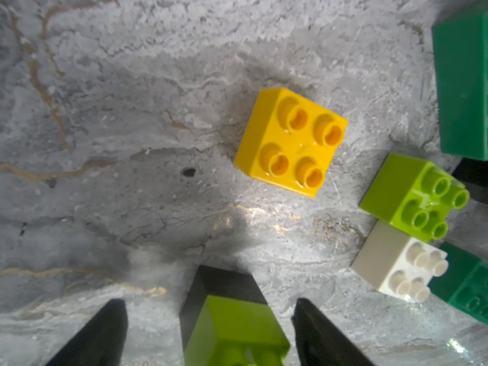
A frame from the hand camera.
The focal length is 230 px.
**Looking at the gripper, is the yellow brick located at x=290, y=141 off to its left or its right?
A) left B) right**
B

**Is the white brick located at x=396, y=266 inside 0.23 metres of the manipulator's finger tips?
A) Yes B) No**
A

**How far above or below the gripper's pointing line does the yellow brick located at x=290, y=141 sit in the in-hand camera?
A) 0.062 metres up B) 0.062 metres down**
A

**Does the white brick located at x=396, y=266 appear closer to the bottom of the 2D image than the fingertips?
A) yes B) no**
B

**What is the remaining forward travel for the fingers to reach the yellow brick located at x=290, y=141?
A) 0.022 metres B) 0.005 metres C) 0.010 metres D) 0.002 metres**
A

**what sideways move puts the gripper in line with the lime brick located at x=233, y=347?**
0.007 metres right

